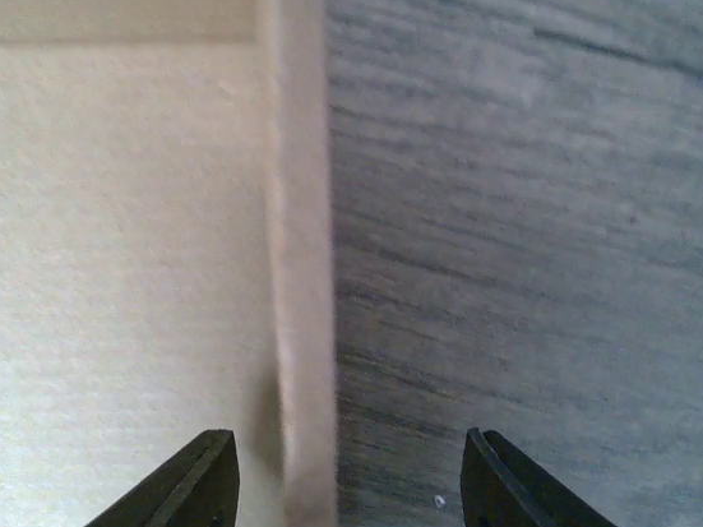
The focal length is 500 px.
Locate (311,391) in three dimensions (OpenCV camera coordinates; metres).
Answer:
(-0.008, 0.027, 0.103)

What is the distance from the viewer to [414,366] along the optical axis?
0.11m

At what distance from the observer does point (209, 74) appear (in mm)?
105

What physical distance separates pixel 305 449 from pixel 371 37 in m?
0.09

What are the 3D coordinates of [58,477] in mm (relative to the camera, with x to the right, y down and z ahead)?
(-65, 47, 106)

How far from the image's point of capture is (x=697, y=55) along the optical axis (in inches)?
4.14

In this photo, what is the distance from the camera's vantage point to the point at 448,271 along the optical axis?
0.11 metres

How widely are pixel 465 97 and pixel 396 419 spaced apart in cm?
7.0

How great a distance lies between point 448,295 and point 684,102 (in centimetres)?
6.3

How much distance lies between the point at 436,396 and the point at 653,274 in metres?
0.05

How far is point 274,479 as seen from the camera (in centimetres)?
10.5

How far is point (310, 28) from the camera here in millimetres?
105

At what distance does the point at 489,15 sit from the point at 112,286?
98mm

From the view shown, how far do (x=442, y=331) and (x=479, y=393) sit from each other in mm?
16

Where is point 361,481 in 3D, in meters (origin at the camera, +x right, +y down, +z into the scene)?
(0.002, 0.047, 0.106)

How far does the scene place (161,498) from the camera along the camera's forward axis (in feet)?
0.21

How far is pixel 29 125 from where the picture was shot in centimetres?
10.5

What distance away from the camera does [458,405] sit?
4.18 inches
